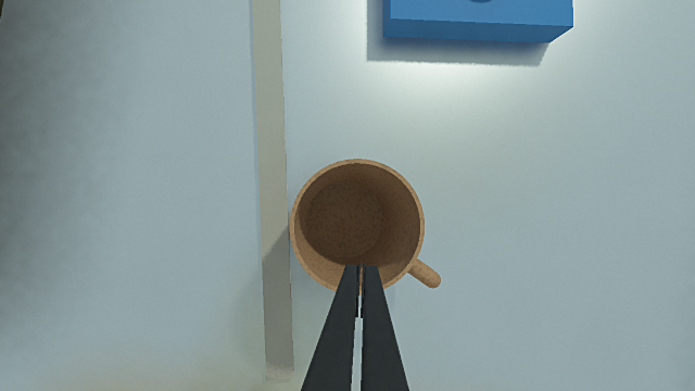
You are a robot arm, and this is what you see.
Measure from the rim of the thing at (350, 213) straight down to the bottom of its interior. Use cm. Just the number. 8.3
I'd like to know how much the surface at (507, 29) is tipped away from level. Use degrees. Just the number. 89
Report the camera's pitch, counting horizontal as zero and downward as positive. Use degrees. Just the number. 85
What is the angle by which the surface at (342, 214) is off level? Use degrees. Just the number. 0
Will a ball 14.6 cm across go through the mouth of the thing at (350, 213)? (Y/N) N
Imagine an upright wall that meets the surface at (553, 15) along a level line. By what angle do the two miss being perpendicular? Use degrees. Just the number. 0
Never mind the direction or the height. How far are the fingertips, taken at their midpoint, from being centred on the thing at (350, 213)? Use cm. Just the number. 2.0
